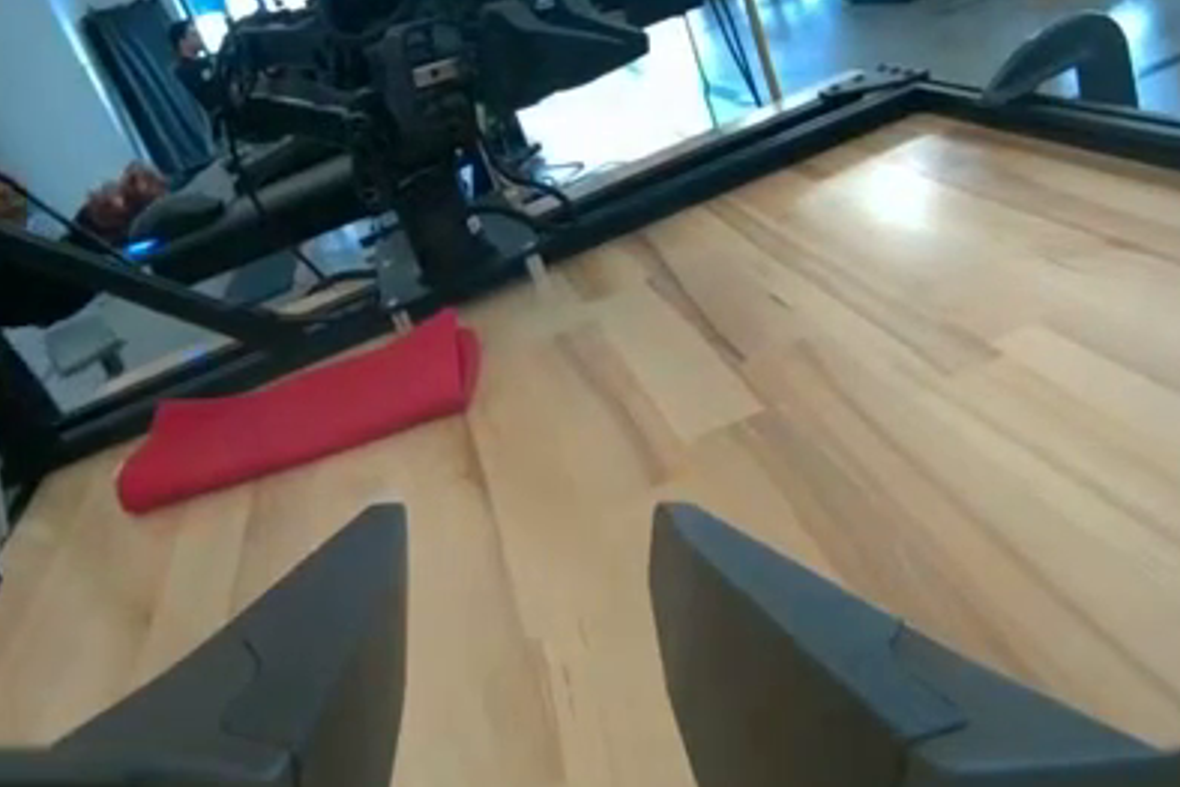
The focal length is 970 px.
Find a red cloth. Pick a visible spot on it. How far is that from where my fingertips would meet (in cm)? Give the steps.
Where the fingertips would meet: at (545, 533), depth ≈ 10.9 cm
Red cloth: at (229, 438), depth ≈ 63.7 cm
Forward = object depth - fingertip depth = 63.7 - 10.9 = 52.8 cm
Right of the fingertips ≈ -15.6 cm
Down from the fingertips ≈ 2.8 cm
Distance = √(forward² + right² + down²) = √(52.8² + (-15.6)² + 2.8²) = 55.1 cm
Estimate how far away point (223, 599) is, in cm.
48.7
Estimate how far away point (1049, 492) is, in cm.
33.3
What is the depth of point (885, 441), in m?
0.394
